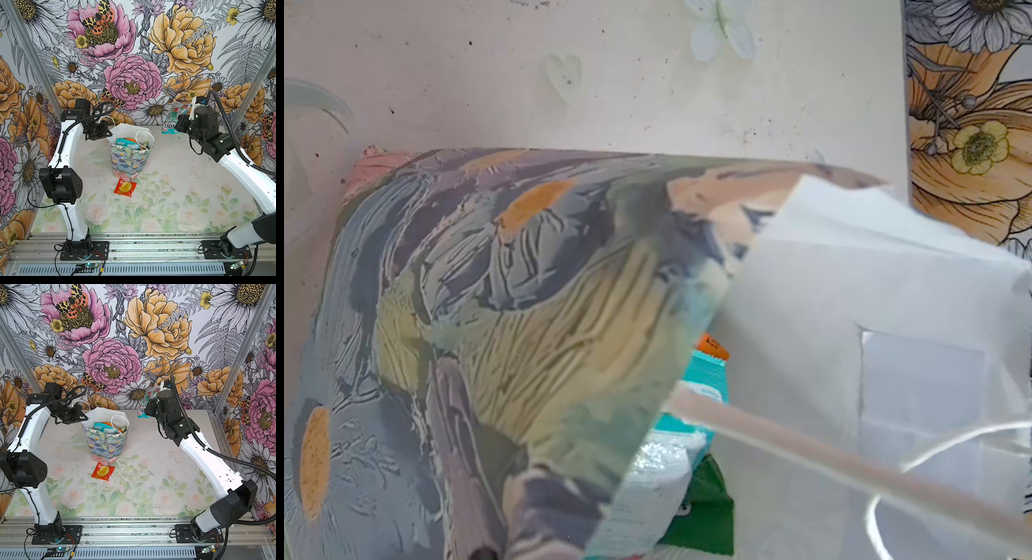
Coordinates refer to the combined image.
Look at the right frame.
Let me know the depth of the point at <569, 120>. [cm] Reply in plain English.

Around 38.6 centimeters.

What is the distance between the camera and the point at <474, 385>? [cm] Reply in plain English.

10.5 centimeters, roughly.

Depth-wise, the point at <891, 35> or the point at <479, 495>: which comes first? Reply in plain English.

The point at <479, 495> is closest.

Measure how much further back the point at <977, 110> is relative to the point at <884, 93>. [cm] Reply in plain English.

About 14.0 centimeters.

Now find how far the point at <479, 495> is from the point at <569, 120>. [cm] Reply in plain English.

About 32.5 centimeters apart.

